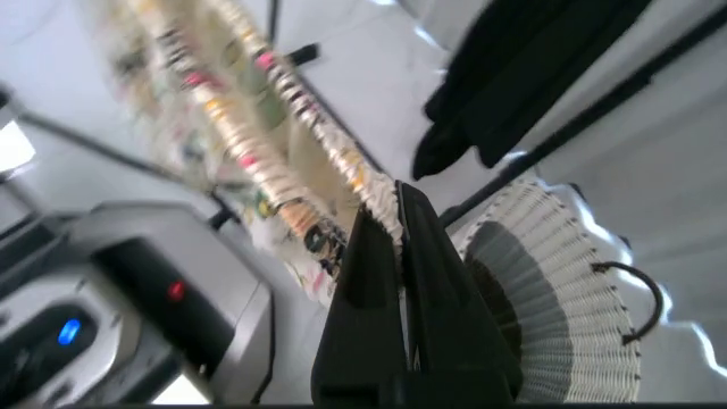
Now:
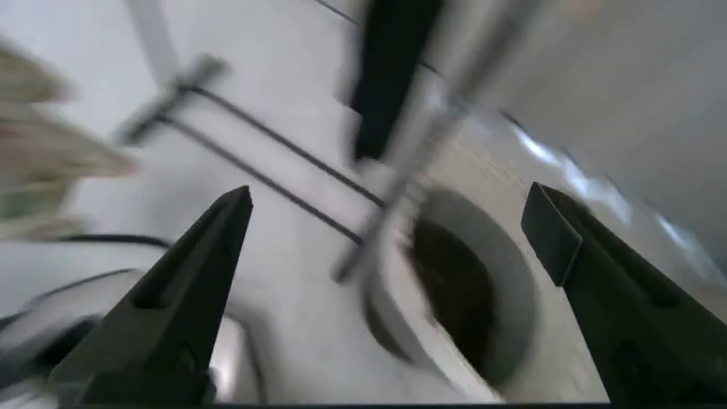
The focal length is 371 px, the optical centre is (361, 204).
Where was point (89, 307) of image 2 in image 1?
[141, 227]
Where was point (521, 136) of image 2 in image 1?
[582, 211]
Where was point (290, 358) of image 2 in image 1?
[297, 345]
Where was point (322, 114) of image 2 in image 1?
[395, 125]
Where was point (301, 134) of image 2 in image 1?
[371, 137]
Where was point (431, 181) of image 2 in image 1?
[490, 216]
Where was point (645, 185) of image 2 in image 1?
[701, 295]
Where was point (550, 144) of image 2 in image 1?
[609, 223]
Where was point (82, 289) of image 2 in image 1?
[141, 208]
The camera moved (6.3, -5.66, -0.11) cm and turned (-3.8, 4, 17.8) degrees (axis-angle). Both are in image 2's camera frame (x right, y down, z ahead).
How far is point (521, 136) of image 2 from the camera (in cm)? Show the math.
Match in image 1: (582, 211)
Lens distortion: small
Corrected for the turn = (582, 211) rotated by (3.8, -4, -17.8) degrees = (538, 125)
Shift in x = 538 - 521 = 17 px
Pixels from centre = 538 - 361 = 177 px
Depth = (focal length · move right - pixels from centre · move ahead) / shift = (371 · 6.3 - 177 · (-0.11)) / 17 = (2337.3 - (-19.47)) / 17 = 2356.77 / 17 = 138.6 cm
